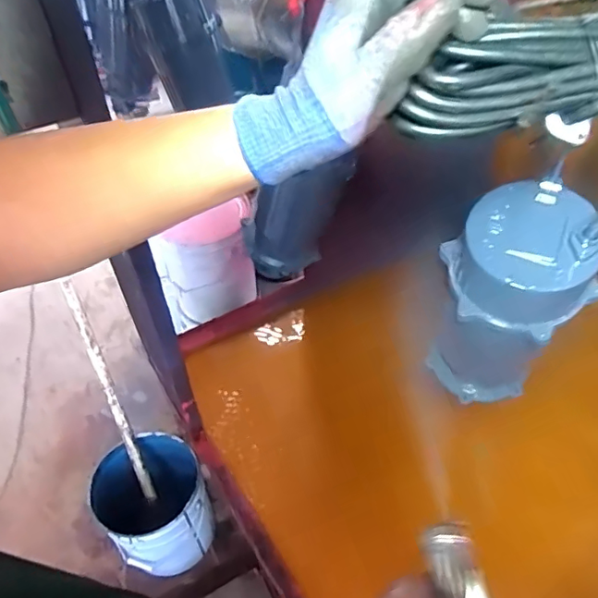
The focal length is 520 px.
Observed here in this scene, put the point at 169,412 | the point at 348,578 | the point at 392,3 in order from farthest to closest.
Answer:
the point at 169,412 → the point at 348,578 → the point at 392,3

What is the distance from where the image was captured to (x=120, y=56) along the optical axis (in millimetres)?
1246

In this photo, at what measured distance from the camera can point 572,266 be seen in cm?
48.8

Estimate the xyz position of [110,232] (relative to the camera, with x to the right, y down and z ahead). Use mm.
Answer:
(-134, -47, 381)

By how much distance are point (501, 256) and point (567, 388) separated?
0.825 metres

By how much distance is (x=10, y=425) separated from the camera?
1.844m

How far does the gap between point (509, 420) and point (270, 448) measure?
1.900 ft

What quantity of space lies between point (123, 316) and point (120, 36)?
3.947 ft

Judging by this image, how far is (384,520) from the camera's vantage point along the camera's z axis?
1.074 metres

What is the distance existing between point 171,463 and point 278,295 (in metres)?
0.562

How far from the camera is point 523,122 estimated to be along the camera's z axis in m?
0.335

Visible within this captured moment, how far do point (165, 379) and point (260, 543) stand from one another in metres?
0.399

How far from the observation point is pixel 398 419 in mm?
1242

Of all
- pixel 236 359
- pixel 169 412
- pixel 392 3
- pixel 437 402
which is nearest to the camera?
pixel 392 3

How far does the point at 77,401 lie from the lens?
1.927m

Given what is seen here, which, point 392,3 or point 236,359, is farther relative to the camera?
point 236,359

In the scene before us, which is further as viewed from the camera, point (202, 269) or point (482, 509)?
point (202, 269)

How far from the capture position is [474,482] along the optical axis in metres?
1.190

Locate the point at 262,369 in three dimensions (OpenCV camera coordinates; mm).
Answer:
(-99, 192, 1405)

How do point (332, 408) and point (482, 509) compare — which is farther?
point (332, 408)

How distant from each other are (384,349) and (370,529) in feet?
1.475

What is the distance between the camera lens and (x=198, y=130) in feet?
1.189

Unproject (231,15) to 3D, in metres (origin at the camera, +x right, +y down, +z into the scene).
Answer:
(-0.312, -1.320, 2.535)
